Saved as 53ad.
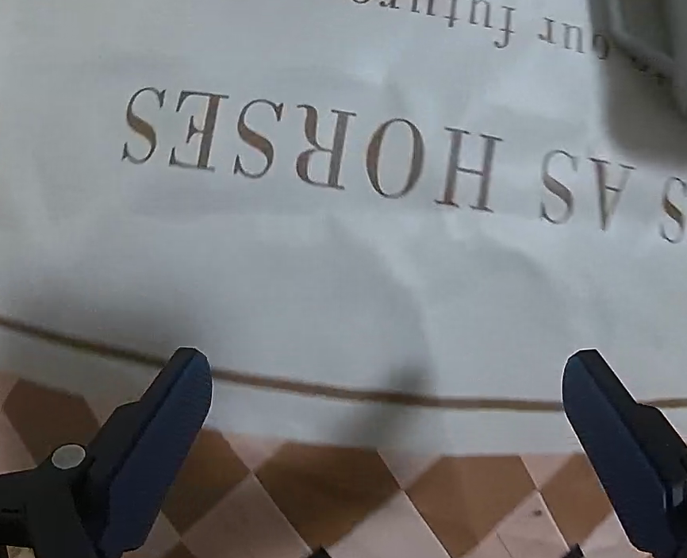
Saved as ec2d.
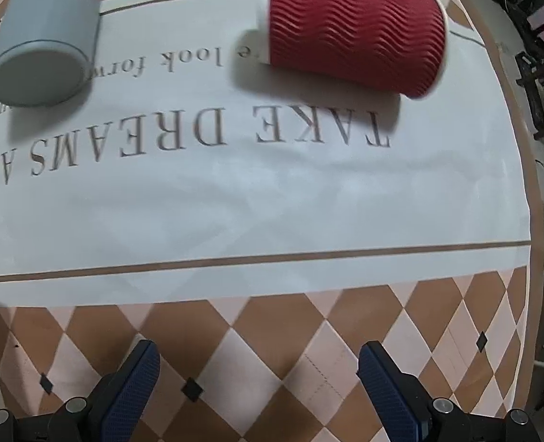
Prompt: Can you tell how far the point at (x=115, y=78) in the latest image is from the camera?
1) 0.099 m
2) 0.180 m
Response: 2)

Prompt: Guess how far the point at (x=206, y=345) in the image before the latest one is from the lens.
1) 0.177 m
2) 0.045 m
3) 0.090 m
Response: 1)

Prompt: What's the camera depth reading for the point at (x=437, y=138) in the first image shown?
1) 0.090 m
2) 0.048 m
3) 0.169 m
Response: 3)

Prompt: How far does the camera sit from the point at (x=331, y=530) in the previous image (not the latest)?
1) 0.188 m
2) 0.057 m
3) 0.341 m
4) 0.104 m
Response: 1)

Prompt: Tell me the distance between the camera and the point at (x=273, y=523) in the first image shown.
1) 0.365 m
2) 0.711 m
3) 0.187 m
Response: 3)

